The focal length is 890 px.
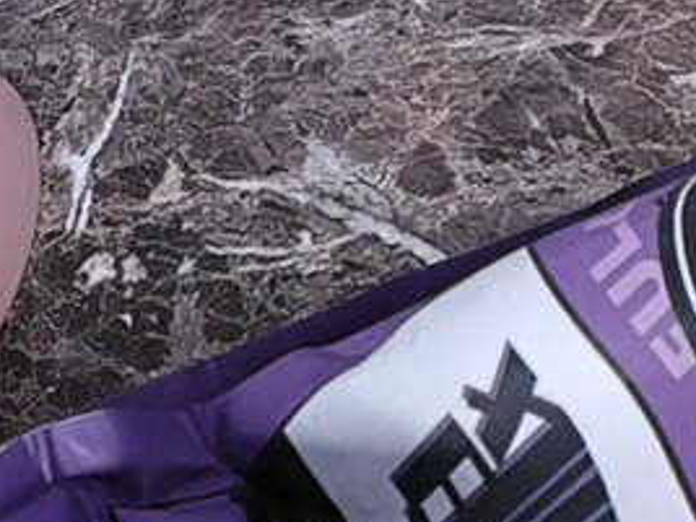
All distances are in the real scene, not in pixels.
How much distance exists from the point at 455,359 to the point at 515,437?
1.4 cm

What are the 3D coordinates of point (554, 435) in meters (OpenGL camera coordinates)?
(0.022, -0.018, -0.093)

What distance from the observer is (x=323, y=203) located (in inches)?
10.10

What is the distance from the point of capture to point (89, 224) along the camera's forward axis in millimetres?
289

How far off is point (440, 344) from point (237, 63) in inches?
7.78

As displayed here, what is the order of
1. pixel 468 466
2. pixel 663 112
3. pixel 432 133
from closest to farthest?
pixel 468 466 → pixel 663 112 → pixel 432 133

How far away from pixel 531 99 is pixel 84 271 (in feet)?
0.49

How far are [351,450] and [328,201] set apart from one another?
0.15 m

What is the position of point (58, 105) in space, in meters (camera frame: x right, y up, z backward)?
(-0.105, 0.059, -0.312)

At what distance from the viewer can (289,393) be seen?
0.13 m

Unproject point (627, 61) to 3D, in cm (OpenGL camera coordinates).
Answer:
(7.7, 5.7, -23.6)

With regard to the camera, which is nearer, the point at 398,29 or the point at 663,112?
the point at 663,112

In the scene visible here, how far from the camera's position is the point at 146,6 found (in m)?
0.31

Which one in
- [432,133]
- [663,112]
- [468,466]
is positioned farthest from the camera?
[432,133]

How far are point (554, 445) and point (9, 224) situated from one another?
0.24 metres

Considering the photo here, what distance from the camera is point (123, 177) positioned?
0.947ft

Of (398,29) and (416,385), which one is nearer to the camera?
(416,385)

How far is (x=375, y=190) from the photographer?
0.826 ft

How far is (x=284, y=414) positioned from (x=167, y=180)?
170 millimetres

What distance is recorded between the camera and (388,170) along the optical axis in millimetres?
252

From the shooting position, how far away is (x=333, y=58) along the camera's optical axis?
0.27 m

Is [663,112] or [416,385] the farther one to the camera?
[663,112]

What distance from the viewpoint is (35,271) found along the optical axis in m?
0.29
